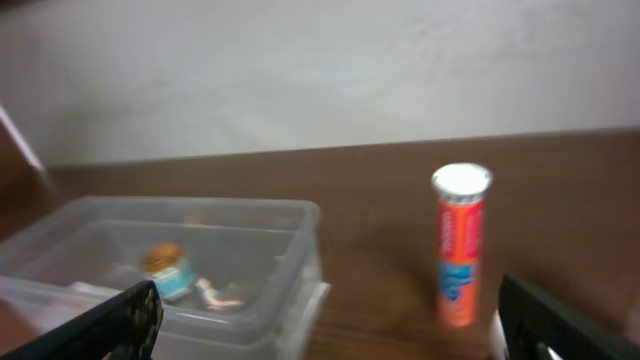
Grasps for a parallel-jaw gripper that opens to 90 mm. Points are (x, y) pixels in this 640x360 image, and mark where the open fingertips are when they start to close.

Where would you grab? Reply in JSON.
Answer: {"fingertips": [[418, 211], [504, 216]]}

